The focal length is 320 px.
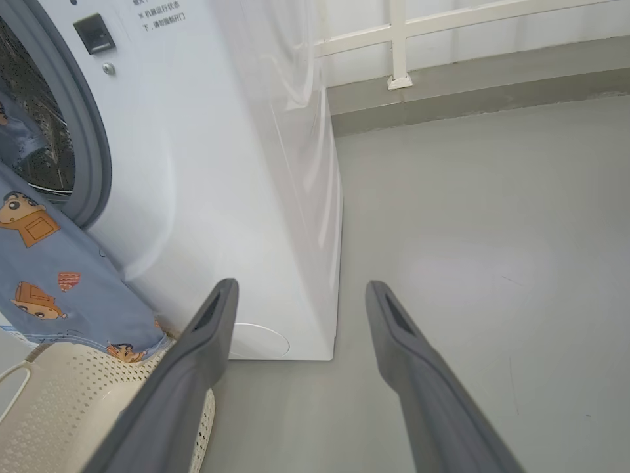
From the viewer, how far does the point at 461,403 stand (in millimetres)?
66

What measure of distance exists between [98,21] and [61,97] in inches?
2.95

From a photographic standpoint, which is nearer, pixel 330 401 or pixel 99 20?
pixel 99 20

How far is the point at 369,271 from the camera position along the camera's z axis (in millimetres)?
601

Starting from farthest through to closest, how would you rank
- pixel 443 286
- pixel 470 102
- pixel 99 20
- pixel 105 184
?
pixel 470 102 → pixel 443 286 → pixel 105 184 → pixel 99 20

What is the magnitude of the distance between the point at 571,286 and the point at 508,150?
0.405 metres

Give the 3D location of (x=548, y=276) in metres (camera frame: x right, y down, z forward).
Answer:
(0.358, 0.062, 0.516)

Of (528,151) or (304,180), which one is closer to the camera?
(304,180)

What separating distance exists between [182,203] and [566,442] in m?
0.476

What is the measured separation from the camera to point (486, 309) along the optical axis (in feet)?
1.638

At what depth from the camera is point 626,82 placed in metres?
0.845

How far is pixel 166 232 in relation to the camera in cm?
31.7

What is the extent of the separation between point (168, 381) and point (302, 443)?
1.372ft

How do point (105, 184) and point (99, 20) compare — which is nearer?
point (99, 20)

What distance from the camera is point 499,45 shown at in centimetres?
105.2

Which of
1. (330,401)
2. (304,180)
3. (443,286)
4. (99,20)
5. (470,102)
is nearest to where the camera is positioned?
(99,20)

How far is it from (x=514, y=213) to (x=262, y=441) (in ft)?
1.905

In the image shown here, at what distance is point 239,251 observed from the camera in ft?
1.064

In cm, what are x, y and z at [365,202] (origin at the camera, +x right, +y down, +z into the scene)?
(11.5, -7.7, 75.3)

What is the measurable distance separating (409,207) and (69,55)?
24.60 inches

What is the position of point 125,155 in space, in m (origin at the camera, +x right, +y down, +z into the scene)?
(-0.168, -0.072, 0.278)

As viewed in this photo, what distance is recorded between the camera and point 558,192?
2.130ft

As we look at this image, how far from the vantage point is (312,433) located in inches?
16.51
